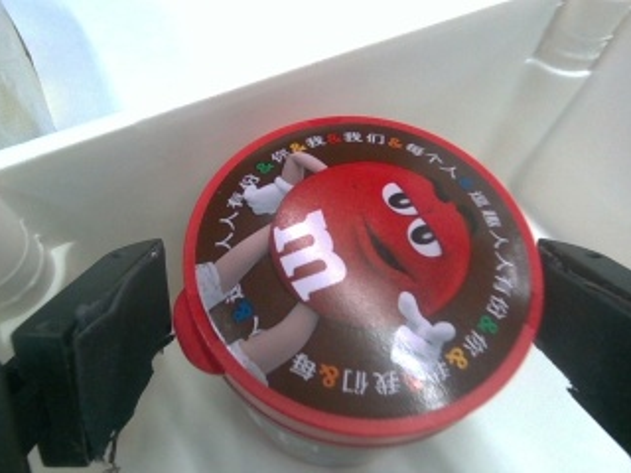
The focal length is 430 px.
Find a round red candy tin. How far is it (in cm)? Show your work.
Pixel: (359, 300)
Opposite edges: (219, 173), (499, 388)
Apparent size = sqrt((499 - 219)^2 + (388 - 173)^2) = 353 px
Actual size ≈ 6.2 cm
Depth = focal length * actual size / apparent size = 430 * 6.2 / 353 = 7.6 cm
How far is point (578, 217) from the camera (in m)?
0.16
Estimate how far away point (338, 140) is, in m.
0.09
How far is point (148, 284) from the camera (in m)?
0.08
